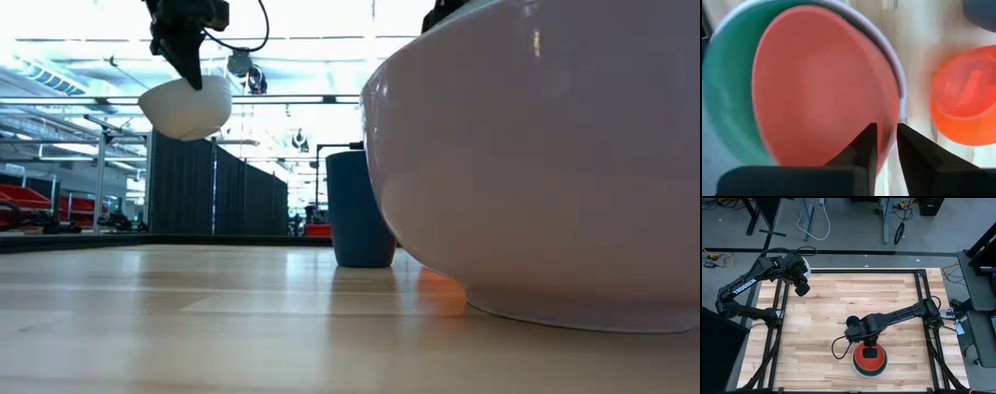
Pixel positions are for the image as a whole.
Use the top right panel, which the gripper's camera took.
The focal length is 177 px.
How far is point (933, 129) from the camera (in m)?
0.260
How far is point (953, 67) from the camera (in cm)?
22.3
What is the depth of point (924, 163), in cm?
6.6
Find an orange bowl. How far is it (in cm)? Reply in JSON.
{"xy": [983, 94], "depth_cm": 23.3}
